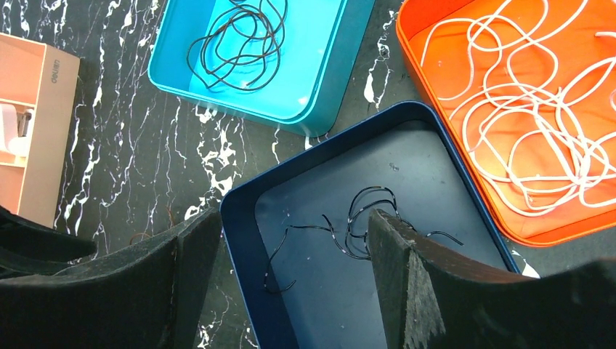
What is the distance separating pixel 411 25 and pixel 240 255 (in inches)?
9.09

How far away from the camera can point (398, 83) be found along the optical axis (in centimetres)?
27.1

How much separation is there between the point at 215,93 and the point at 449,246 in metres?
0.275

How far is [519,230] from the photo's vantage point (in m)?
0.224

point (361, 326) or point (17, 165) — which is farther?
point (17, 165)

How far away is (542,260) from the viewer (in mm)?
219

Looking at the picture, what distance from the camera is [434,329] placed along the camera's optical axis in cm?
7.3

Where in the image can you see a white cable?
(550,138)

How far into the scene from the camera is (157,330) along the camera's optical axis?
87 mm

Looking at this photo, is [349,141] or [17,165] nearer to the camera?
[349,141]

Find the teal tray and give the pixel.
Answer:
(312,59)

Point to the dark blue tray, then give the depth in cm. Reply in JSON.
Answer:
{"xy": [421, 167], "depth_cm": 25.4}

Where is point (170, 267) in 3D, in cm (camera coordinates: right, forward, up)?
(-4.2, 9.5, -2.7)

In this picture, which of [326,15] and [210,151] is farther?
[210,151]

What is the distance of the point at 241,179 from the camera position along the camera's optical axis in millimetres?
323

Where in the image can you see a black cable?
[364, 219]

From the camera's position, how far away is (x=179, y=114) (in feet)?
1.193

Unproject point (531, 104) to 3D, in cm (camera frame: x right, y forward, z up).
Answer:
(15.9, 22.3, 5.2)

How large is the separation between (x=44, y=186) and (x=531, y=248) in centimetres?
55.2

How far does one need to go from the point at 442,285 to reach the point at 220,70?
1.091 ft

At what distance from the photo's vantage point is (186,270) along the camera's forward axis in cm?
10.6

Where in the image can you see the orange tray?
(456, 129)
